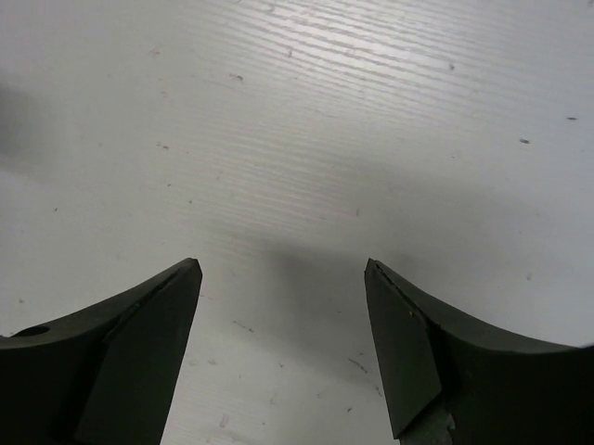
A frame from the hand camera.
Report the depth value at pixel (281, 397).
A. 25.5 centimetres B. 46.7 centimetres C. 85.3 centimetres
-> A
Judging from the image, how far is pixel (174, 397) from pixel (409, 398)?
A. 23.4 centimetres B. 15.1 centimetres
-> A
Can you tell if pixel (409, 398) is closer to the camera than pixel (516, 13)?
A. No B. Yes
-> B
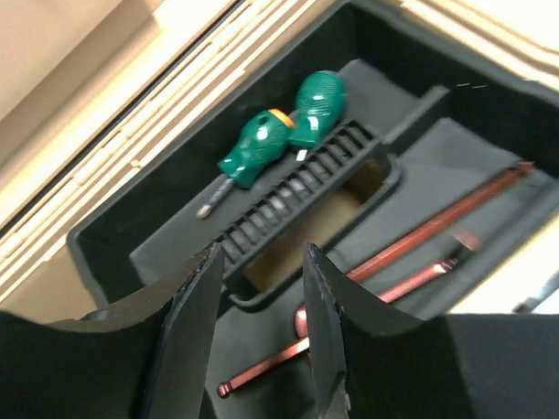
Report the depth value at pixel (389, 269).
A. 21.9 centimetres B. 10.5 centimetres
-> A
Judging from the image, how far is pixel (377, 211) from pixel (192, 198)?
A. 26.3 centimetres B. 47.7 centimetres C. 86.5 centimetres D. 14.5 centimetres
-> D
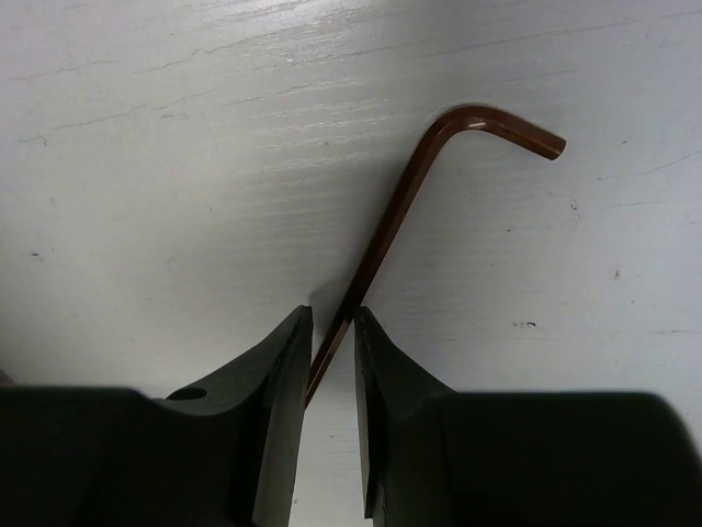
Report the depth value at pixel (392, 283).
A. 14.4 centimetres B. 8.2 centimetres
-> A
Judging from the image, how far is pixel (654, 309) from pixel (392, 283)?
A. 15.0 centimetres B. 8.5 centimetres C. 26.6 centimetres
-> B
